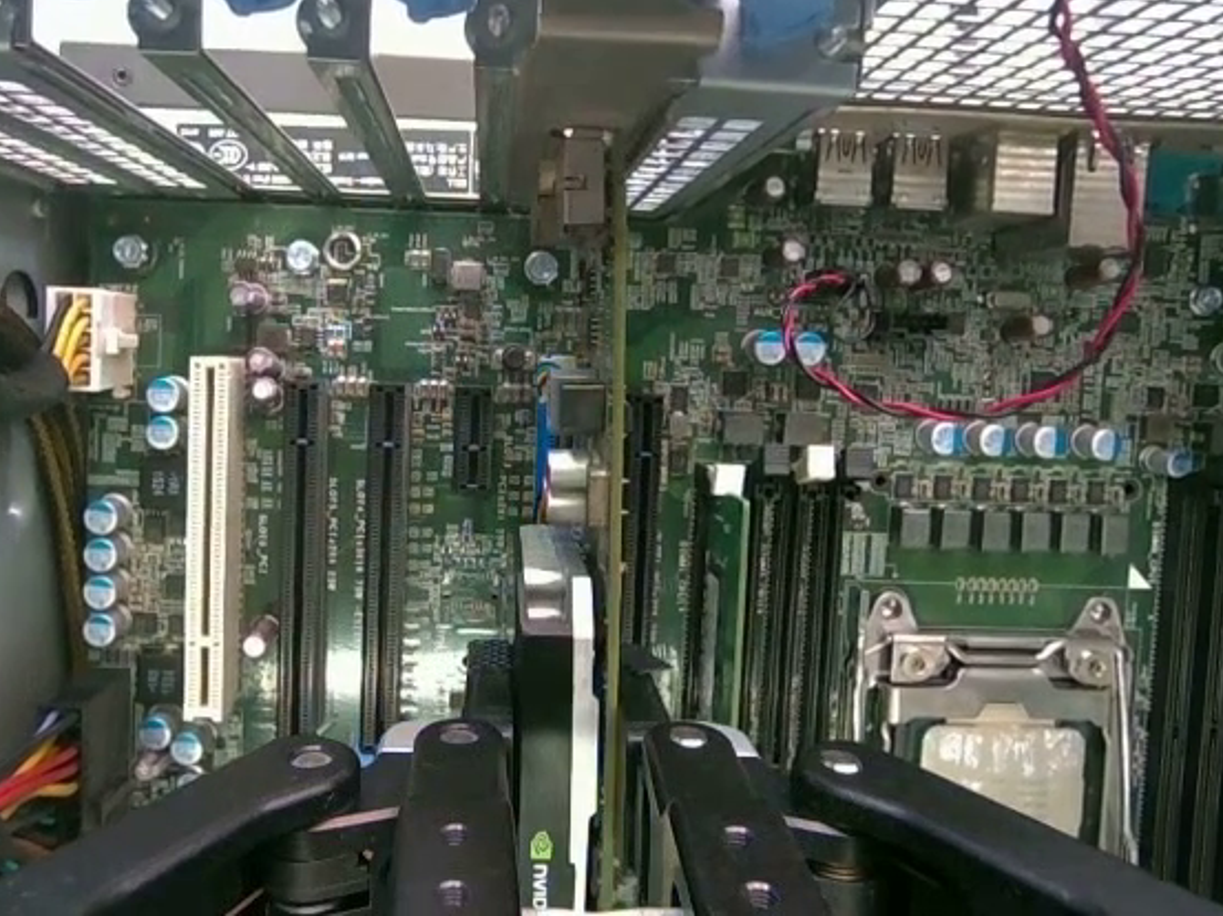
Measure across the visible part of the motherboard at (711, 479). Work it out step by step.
True span ≈ 27.5 cm
Edge pixels: (91, 442), (1169, 508)
Span in pixels = sqrt((1169 - 91)^2 + (508 - 442)^2) = 1080 px
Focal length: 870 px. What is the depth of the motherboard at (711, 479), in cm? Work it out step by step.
Distance from the camera = focal length * true span / span in pixels = 870 * 27.5 / 1080 = 22.2 cm
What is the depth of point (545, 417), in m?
0.207
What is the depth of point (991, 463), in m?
0.221
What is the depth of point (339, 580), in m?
0.216
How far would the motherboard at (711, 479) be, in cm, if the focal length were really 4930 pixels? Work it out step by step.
Distance from the camera = focal length * true span / span in pixels = 4930 * 27.5 / 1080 = 125.5 cm
